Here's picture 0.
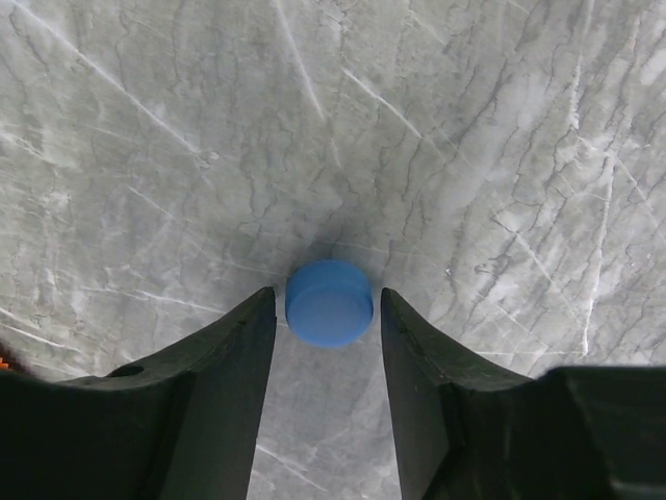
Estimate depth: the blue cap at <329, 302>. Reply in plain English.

Along the camera's viewing axis, the blue cap at <329, 302> is 0.137 metres out.

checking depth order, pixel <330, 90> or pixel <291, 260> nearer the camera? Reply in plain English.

Pixel <330, 90> and pixel <291, 260> differ in depth, and the closer of them is pixel <330, 90>.

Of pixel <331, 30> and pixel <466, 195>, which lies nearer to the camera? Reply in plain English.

Of pixel <331, 30> and pixel <466, 195>, the lower depth value goes to pixel <331, 30>.

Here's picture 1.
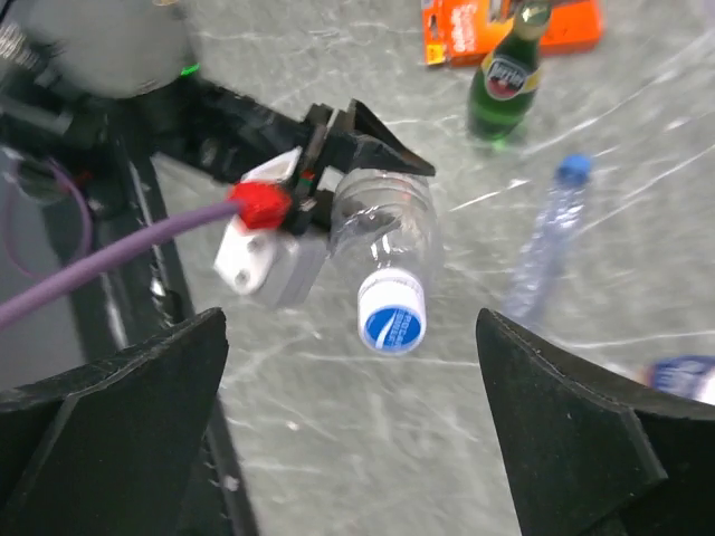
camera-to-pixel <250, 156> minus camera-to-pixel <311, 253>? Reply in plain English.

Pixel <250, 156> is farther from the camera than pixel <311, 253> by 0.052 metres.

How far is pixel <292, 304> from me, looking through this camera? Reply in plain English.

The scene depth at pixel <292, 304> is 0.225 metres.

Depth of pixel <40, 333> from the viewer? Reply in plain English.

Pixel <40, 333> lies at roughly 0.549 metres from the camera.

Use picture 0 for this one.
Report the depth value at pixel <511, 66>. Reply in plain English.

From where the picture was taken, pixel <511, 66> is about 0.119 metres away.

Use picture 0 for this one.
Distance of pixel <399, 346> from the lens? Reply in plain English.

Pixel <399, 346> sits 0.100 metres from the camera.

